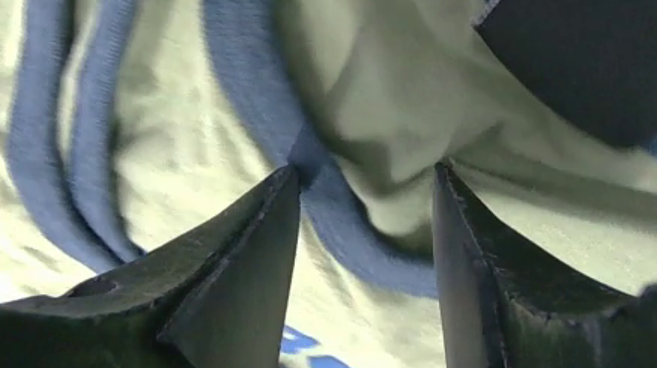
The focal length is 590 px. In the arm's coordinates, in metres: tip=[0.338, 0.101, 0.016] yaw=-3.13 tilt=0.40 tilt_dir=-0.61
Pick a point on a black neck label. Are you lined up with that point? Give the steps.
Black neck label: at (629, 2)
Going straight down, the gripper lands at: (365, 180)
Error right in the picture ~ 0.050 m
Error up in the picture ~ 0.057 m
Picture right, in the arm's axes = (cos(yaw), sin(yaw)) = (cos(-3.13), sin(-3.13)) = (-1.000, -0.012)
Picture up, in the arm's axes = (-sin(yaw), cos(yaw)) = (0.012, -1.000)
Move = error right * picture right + error up * picture up = 0.050 * (-1.000, -0.012) + 0.057 * (0.012, -1.000) = (-0.049, -0.058) m
Goal = tip + move = (0.338, 0.101) + (-0.049, -0.058) = (0.289, 0.043) m
Length of the move = sqrt((-0.049)**2 + (-0.058)**2) = 0.076 m
Lined up (within 0.02 m)? 0.076 >= 0.02, so no
